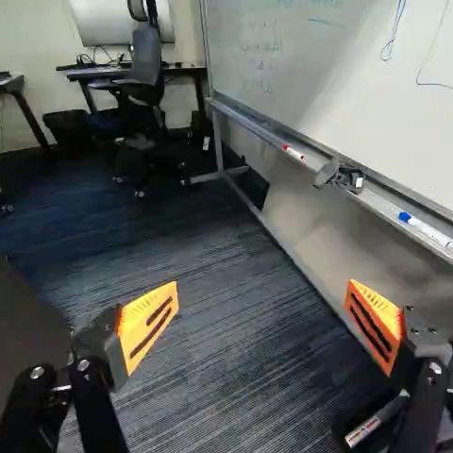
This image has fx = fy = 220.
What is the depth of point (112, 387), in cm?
11.2
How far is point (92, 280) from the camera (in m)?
1.206
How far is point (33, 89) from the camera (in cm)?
206.8
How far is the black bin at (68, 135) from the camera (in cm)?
210.0
